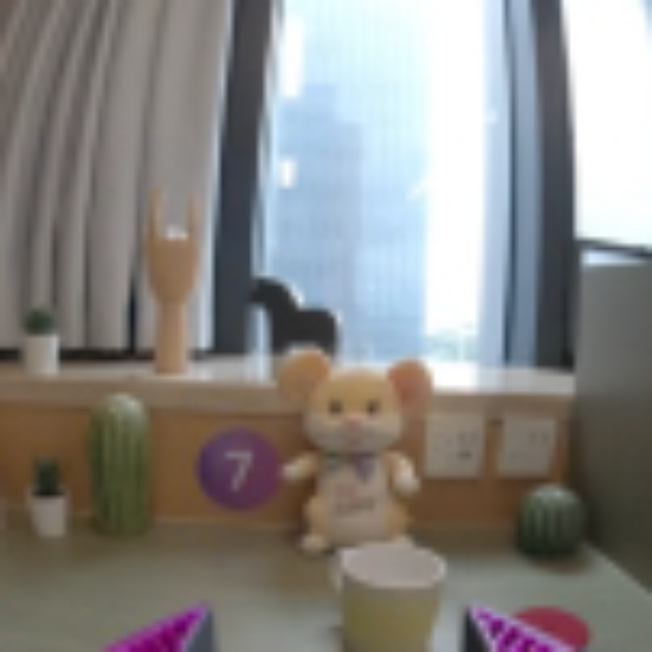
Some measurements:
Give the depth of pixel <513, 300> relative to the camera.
around 144.6 cm
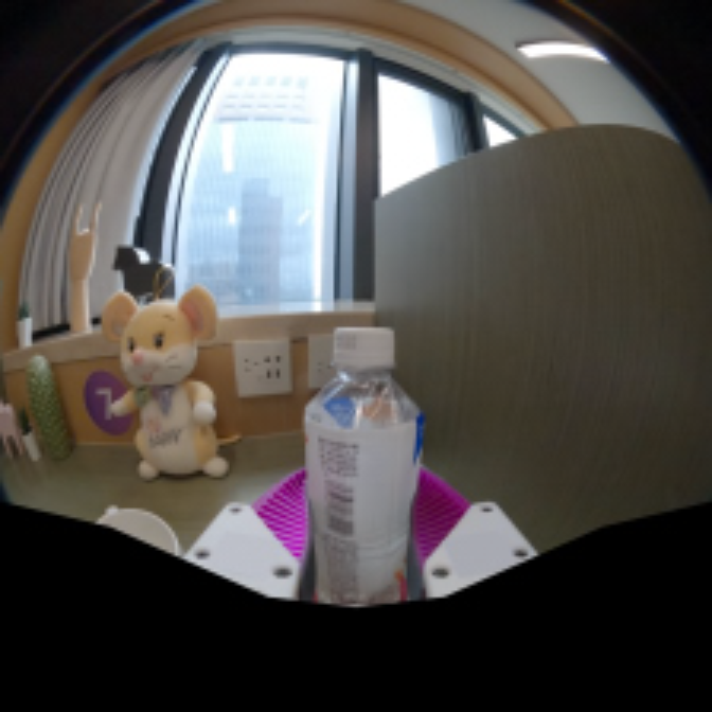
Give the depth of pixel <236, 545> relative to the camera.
around 6.9 cm
